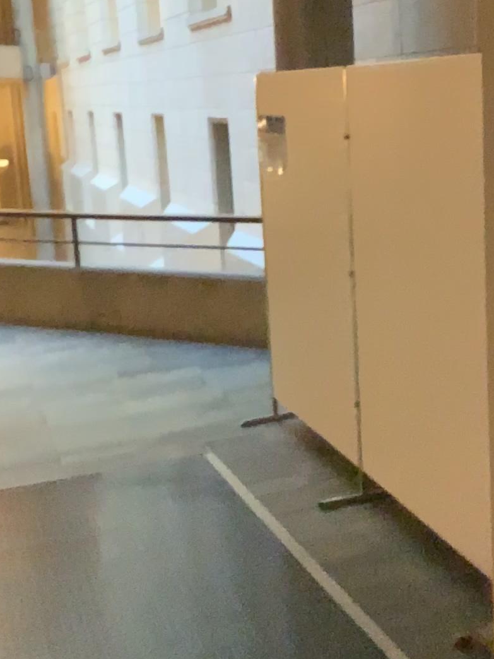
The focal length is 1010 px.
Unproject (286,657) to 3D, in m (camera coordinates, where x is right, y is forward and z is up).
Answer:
(0.12, 3.13, -0.98)

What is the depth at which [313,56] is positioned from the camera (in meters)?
4.72

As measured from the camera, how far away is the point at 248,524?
4279 millimetres

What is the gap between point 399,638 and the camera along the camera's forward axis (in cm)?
324

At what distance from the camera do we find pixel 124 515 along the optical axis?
448cm

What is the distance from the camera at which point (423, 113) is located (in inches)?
139

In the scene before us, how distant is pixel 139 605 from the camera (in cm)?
357

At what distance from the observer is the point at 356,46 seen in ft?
13.9

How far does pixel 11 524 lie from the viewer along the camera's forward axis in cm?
449

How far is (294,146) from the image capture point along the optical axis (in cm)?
489

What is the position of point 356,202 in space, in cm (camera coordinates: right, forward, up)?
(48, 438, 55)

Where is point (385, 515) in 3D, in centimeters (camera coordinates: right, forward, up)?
(60, 442, -80)
